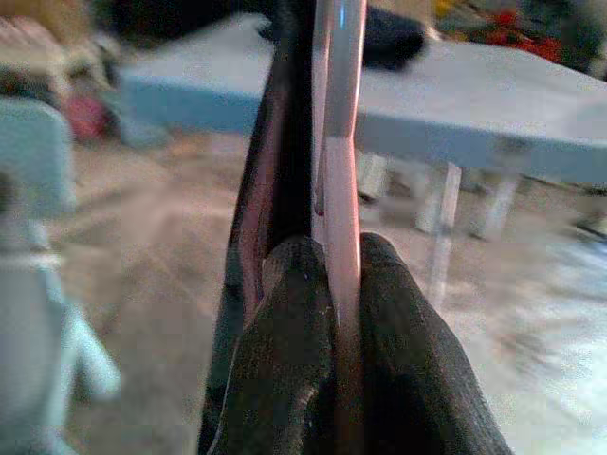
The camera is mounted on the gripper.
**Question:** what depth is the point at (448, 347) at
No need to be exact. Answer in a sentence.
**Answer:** From where the picture was taken, the point at (448, 347) is about 6 cm away.

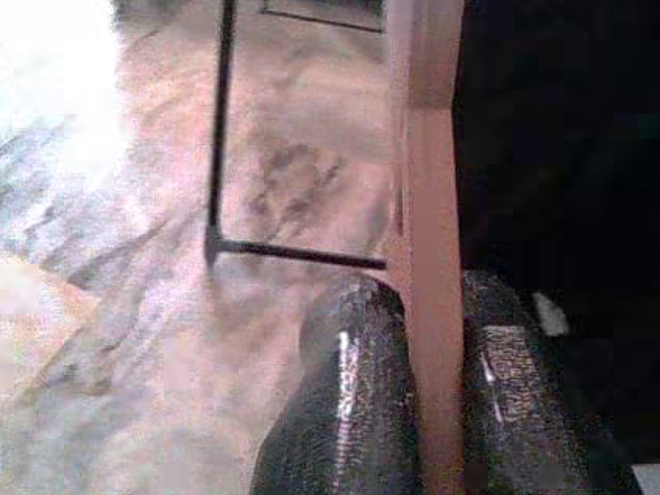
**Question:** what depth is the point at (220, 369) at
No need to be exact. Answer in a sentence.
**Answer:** From where the picture was taken, the point at (220, 369) is about 85 cm away.

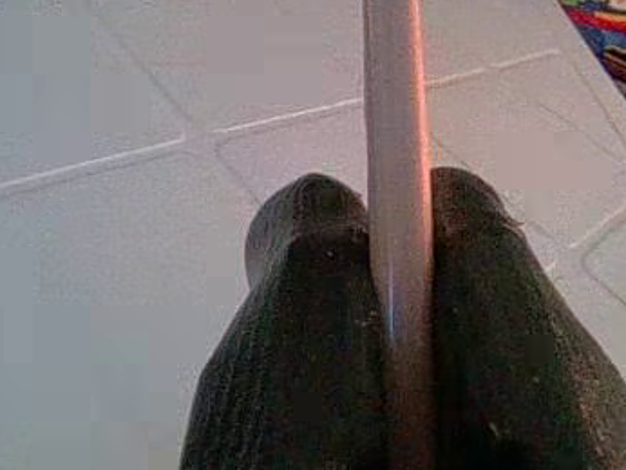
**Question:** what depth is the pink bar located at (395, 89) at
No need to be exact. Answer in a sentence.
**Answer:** From where the picture was taken, the pink bar located at (395, 89) is about 8 cm away.

